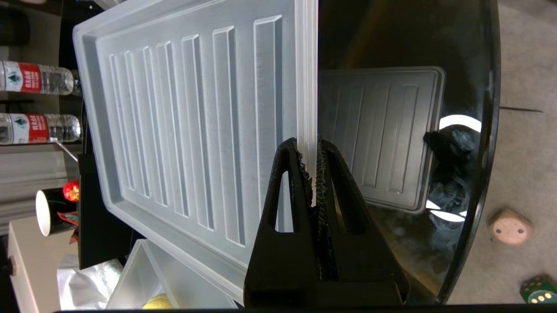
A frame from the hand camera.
What is the distance between the camera and the cream die located at 509,226? Answer in mm. Return JSON.
Answer: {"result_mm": 475}
Please determine how far apart the dark green die located at 539,290 and the ribbed lid located at 183,126 are. Answer in mm. Return JSON.
Answer: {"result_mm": 628}
What's the front-to-back distance from the ribbed lid located at 183,126 to the dark green die located at 539,290, relative to the camera? Answer in mm. Return JSON.
Answer: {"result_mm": 251}
Compare the spot at pixel 517,82 with the spot at pixel 46,252: which one is closer to the camera? Return JSON.
Answer: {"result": "spot at pixel 517,82"}
What depth would a depth sensor at the camera report for the spot at pixel 308,133? Answer in mm. Return JSON.
Answer: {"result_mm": 131}
